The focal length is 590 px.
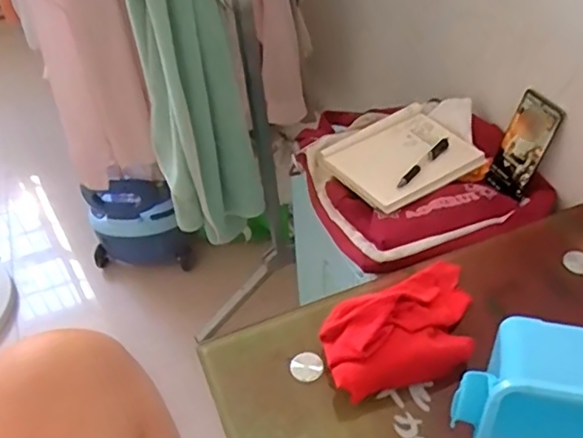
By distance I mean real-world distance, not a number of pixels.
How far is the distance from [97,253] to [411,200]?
1084 millimetres

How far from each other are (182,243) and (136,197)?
0.166 m

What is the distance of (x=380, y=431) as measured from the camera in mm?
572

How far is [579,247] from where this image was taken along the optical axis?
0.710m

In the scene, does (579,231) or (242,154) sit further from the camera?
(242,154)

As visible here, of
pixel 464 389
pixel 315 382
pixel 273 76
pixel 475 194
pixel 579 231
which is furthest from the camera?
pixel 273 76

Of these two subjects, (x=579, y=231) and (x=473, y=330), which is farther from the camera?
(x=579, y=231)

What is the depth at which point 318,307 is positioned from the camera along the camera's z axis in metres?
0.665

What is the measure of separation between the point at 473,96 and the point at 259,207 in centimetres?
44.0

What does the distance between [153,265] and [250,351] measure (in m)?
1.051

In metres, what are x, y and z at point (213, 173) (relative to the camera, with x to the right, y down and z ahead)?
(-0.144, -0.084, 1.087)

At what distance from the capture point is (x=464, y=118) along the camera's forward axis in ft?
2.928

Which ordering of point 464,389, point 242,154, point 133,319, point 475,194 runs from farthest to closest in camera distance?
1. point 133,319
2. point 242,154
3. point 475,194
4. point 464,389

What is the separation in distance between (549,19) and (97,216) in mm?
1141

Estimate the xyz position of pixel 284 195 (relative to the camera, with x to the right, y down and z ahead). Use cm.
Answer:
(-2.0, -6.2, 156.1)

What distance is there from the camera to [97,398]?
0.420m

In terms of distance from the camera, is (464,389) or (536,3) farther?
(536,3)

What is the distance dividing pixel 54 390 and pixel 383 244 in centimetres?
45.1

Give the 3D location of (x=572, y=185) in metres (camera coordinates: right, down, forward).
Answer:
(0.376, -0.045, 0.788)

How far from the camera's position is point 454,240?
75.7cm

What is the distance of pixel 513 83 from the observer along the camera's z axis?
0.828 meters

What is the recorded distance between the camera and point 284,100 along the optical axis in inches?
52.91

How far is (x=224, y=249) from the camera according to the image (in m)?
1.586
